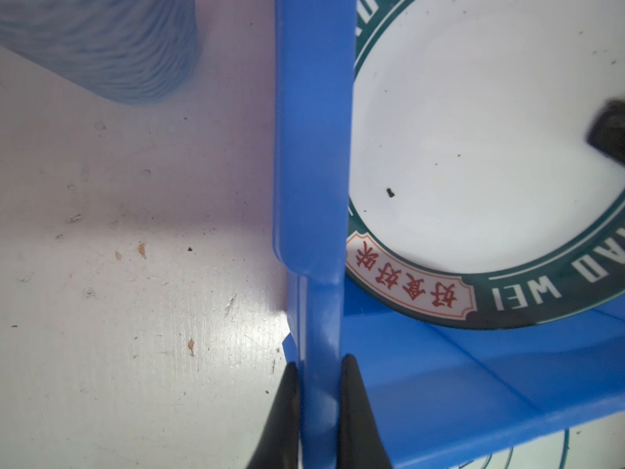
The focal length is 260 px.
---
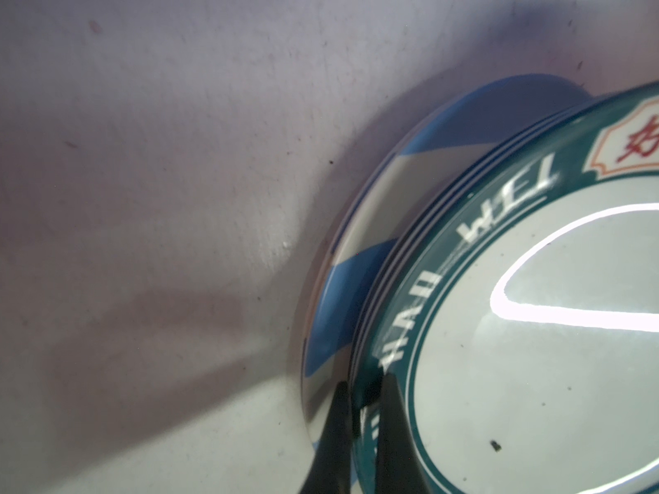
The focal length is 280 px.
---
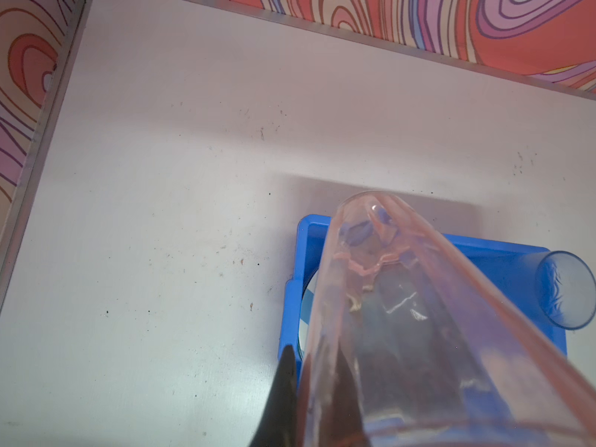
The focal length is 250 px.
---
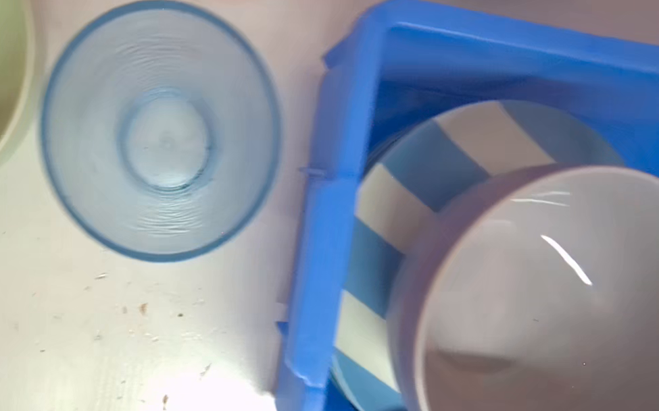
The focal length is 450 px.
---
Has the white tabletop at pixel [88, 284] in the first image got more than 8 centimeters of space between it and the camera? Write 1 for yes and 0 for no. 1
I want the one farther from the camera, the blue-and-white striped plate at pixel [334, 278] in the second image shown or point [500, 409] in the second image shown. My answer is point [500, 409] in the second image shown.
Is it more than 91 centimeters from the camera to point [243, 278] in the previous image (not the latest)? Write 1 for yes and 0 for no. 0
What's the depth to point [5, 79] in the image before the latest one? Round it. Roughly 35 centimeters from the viewpoint.
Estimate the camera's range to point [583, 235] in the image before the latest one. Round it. 49 centimeters.
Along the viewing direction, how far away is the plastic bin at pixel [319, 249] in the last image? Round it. Depth: 21 centimeters.
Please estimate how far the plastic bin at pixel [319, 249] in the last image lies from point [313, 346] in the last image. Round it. Looks like 4 centimeters.
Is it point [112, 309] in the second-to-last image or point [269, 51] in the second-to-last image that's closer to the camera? Point [112, 309] in the second-to-last image is nearer the lens.
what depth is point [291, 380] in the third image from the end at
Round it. Depth: 11 centimeters.
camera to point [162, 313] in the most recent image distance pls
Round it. 29 centimeters.
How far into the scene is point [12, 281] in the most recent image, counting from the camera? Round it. It's about 25 centimeters away.
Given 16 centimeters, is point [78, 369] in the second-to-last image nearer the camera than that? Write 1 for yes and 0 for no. 0
